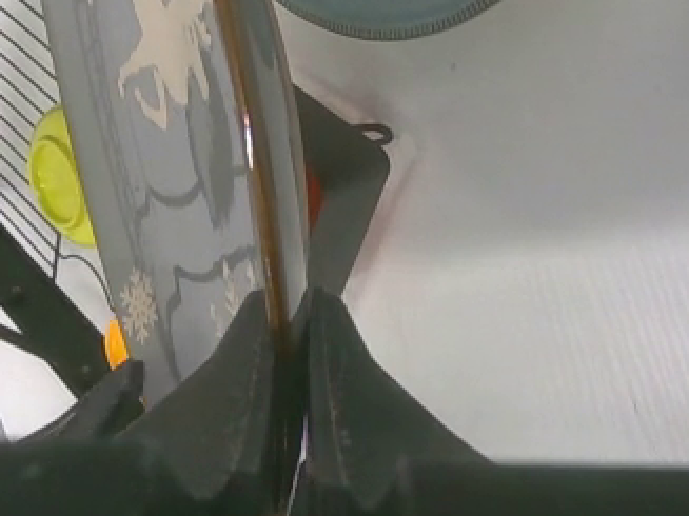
<question>Looking at this photo, what's the depth of pixel x=527, y=135?</question>
<answer>Around 36.7 centimetres</answer>
<question>camera distance: pixel x=38, y=51 less than pixel x=618, y=401?</question>
<answer>No</answer>
<question>Given pixel x=580, y=291 and pixel x=211, y=184, return the one closer to the camera.</question>
<answer>Pixel x=211, y=184</answer>
<question>What's the 3D distance pixel x=618, y=401 to pixel x=38, y=51?</question>
<answer>Around 45.3 centimetres</answer>
<question>Need the closer of pixel x=142, y=85 and pixel x=462, y=401 to the camera.</question>
<answer>Pixel x=142, y=85</answer>
